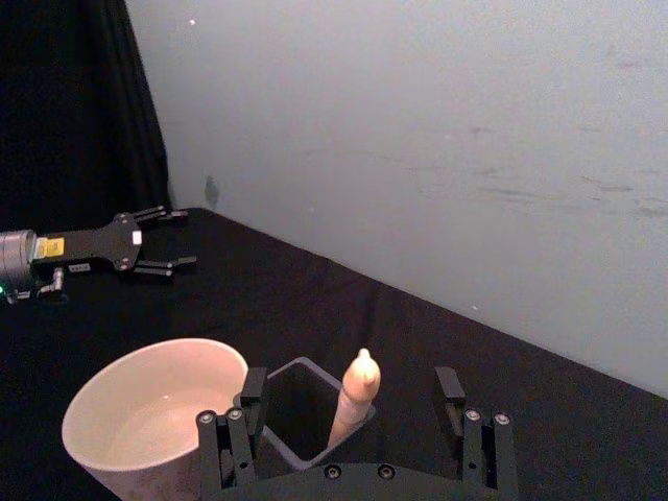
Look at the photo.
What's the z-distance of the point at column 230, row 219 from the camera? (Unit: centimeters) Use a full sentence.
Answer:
From the viewpoint of this photo, the point at column 230, row 219 is 86.3 cm away.
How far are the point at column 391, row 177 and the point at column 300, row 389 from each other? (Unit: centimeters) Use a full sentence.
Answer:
From the point at column 391, row 177 to the point at column 300, row 389 it is 33.2 cm.
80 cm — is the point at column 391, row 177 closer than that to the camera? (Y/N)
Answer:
Y
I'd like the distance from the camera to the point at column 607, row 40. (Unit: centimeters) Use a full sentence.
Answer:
The distance between the lens and the point at column 607, row 40 is 31.5 cm.
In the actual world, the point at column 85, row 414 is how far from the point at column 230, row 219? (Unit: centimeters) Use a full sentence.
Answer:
The actual distance between the point at column 85, row 414 and the point at column 230, row 219 is close to 59.1 cm.
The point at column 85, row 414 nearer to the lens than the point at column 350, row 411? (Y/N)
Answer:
N
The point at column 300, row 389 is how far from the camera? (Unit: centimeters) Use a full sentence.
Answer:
The distance from the camera to the point at column 300, row 389 is 25.9 cm.
